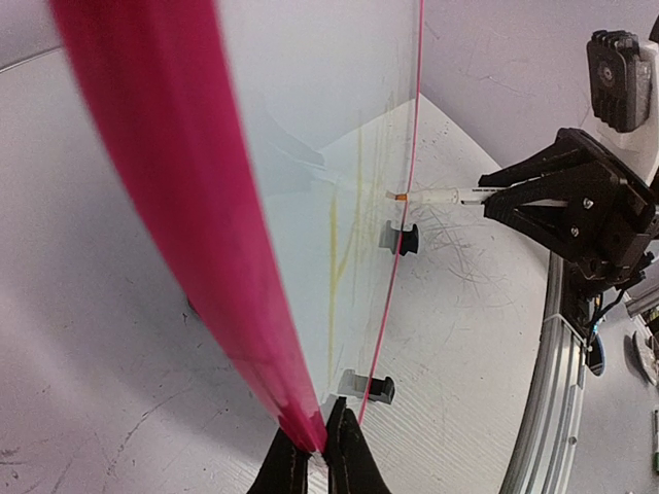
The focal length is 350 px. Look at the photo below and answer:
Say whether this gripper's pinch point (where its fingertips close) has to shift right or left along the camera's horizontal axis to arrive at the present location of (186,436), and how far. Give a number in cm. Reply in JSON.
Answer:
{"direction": "left", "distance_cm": 8.8}

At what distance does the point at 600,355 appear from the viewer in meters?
0.434

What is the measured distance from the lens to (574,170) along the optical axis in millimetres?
162

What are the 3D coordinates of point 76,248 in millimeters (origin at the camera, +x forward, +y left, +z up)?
(222, 185, -6)

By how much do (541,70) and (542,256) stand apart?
0.339m

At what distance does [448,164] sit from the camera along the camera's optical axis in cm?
51.3

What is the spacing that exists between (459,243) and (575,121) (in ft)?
1.253

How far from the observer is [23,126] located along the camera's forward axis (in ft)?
0.801

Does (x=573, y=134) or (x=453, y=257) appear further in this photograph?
(x=453, y=257)

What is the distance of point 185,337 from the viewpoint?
229 mm

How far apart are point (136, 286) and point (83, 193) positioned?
97mm

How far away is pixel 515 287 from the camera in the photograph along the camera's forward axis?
429 mm

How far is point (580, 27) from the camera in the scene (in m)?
0.414

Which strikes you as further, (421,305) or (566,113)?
(566,113)

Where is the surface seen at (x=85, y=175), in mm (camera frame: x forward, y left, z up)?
(254, 203, 57)

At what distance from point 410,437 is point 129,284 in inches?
10.04

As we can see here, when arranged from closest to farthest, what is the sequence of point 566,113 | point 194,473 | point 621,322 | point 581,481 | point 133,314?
point 194,473 → point 133,314 → point 581,481 → point 566,113 → point 621,322

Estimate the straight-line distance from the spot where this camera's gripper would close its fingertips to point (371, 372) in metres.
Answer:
0.196

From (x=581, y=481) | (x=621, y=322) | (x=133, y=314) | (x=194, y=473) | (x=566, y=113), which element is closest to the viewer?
(x=194, y=473)

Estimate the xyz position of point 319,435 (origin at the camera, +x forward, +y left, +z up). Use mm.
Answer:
(72, 0, -45)

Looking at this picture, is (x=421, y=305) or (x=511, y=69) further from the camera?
(x=511, y=69)

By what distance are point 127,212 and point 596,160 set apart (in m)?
0.337

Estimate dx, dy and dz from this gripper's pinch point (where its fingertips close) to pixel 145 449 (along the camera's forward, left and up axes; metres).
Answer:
(0.084, 0.112, -0.081)

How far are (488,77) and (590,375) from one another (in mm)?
550

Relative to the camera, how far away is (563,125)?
52.4cm

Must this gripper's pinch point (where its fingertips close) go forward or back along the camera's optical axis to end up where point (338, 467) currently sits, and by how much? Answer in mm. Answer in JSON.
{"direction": "back", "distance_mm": 25}

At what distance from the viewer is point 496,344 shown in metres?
0.357
